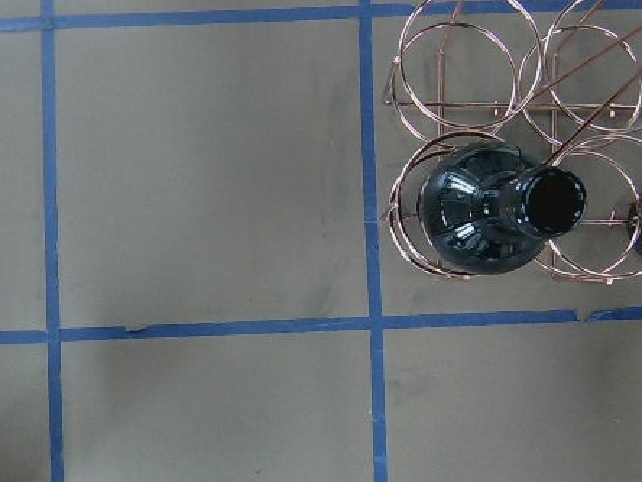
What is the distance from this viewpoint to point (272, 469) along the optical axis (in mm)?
503

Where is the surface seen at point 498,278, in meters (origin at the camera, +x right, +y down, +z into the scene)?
(0.135, 0.029, 0.507)

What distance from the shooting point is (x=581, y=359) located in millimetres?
501

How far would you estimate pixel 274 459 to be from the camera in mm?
503

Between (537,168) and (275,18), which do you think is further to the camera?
(275,18)

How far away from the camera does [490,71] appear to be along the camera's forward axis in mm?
516

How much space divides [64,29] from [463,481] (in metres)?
0.458

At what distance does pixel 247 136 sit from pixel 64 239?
15.9 cm

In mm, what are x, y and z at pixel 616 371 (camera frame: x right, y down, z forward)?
(225, 99, 500)

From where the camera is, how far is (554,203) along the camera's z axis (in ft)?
0.838

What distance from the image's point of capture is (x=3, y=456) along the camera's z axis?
1.672ft

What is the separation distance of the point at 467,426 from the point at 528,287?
11.5 centimetres

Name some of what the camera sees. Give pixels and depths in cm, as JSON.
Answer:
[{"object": "basket", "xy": [557, 115], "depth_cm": 51.3}]

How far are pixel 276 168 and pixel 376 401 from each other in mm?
192

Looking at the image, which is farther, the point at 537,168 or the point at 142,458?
the point at 142,458

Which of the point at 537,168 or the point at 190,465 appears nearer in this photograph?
the point at 537,168

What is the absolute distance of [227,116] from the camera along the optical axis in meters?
0.519

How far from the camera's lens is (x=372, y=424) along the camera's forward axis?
0.503 metres
